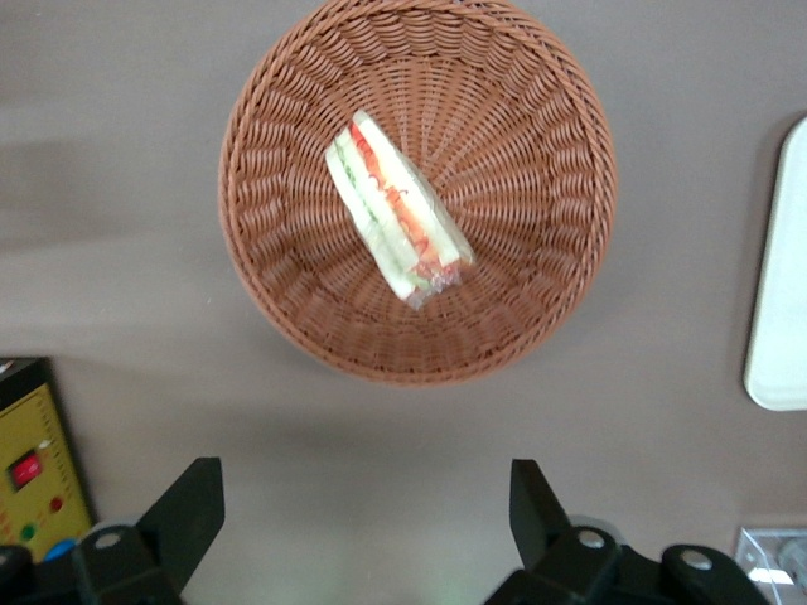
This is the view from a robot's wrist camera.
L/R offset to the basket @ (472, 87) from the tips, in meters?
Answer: About 0.064m right, I think.
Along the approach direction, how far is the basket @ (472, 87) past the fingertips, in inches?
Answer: Something like 9.6in.
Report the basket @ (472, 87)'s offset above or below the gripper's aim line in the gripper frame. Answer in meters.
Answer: It's 0.184m up in the gripper's frame.
